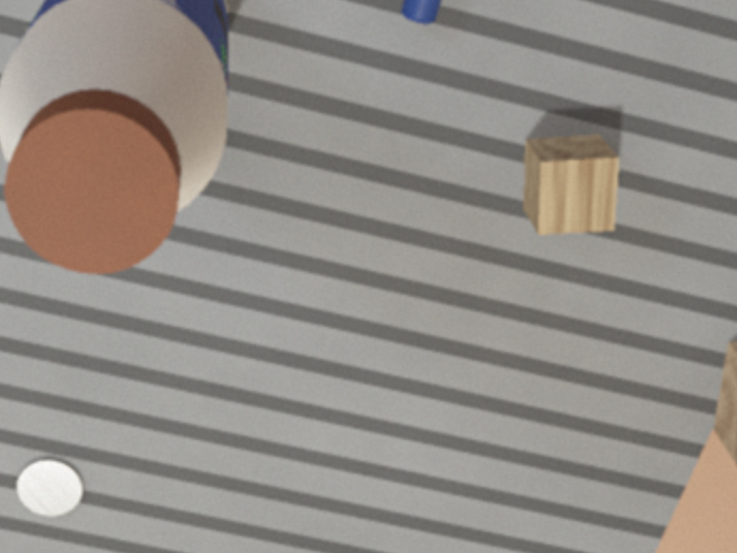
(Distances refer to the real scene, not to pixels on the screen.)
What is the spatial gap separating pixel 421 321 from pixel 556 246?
0.147 ft

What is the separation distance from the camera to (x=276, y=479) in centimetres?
42.2

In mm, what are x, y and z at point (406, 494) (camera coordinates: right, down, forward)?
(12, 69, 428)

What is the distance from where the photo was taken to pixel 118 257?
23.5 centimetres

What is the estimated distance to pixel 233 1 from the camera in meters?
0.362

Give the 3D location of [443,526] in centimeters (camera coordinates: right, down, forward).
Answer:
(2.4, 8.1, 43.4)

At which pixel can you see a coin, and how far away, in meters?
(50, 487), 0.413 meters

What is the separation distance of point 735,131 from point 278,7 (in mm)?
133

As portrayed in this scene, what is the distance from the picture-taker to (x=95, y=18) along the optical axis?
0.845 ft

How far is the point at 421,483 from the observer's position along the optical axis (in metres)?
0.427

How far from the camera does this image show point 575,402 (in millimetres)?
421

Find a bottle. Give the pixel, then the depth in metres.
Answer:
(116,99), 0.233 metres

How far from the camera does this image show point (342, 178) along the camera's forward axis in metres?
0.385

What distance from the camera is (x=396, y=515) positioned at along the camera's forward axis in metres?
0.431

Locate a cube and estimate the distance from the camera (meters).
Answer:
[571, 184], 0.370 meters
